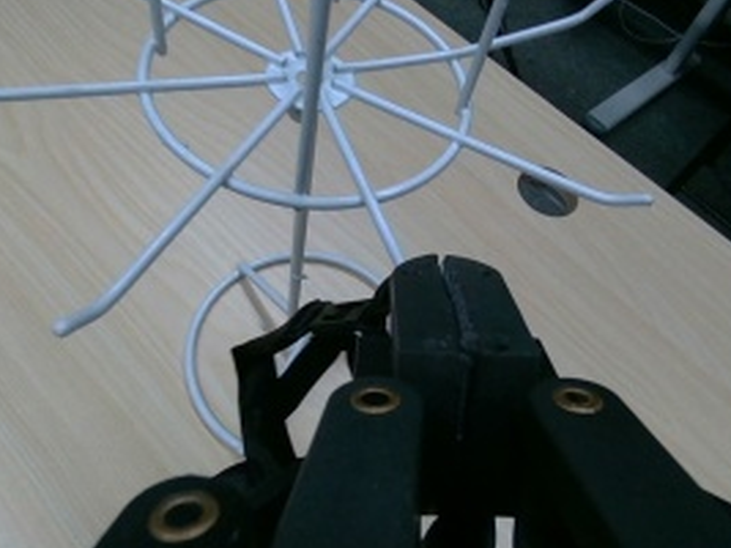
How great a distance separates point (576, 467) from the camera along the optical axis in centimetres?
6.0

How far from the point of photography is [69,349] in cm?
33.6

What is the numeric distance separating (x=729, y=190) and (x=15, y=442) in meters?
1.56

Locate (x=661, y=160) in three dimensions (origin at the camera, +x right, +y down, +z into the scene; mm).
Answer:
(712, -273, 1398)

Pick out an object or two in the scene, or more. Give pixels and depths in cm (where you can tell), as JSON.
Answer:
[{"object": "spoke", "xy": [182, 217], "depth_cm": 14.6}, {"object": "strap", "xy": [275, 363]}]

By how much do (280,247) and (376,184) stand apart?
8.8cm

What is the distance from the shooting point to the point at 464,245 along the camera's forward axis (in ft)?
1.36

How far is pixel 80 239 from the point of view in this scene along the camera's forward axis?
37.3cm

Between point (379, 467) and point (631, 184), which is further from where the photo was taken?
point (631, 184)

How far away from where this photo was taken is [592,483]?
0.06 metres

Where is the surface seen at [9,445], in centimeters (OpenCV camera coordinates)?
(-17.9, 8.6, 30.6)

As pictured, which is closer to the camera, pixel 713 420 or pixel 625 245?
pixel 713 420

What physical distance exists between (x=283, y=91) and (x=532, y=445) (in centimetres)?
13.9

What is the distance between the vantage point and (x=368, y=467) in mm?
62

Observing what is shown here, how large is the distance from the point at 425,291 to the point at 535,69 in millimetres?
1564

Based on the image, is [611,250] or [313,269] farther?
[611,250]

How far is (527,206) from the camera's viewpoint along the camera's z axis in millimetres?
443

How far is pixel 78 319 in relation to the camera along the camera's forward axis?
121mm
